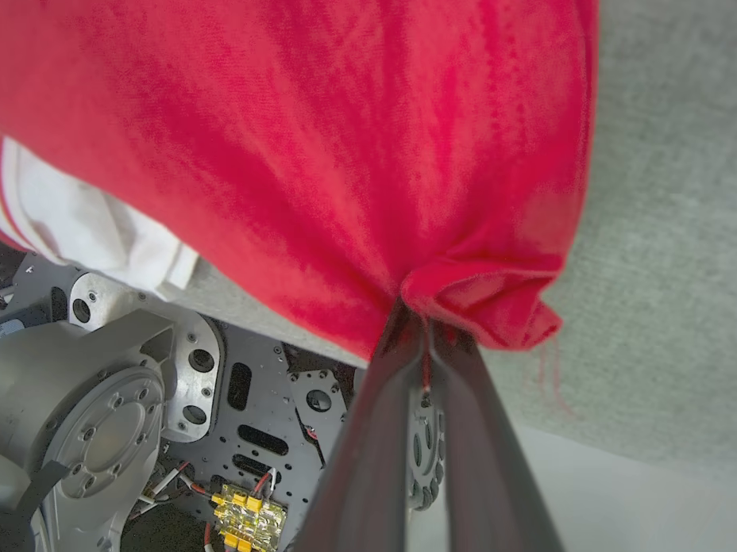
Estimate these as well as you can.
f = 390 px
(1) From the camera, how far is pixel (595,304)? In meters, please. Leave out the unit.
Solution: 0.087
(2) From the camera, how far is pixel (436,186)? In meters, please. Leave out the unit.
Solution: 0.086
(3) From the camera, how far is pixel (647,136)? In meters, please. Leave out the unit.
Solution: 0.067
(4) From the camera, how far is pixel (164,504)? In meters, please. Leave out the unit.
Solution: 0.485
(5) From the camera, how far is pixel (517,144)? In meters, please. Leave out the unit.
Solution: 0.074
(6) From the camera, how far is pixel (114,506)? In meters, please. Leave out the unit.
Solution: 0.358
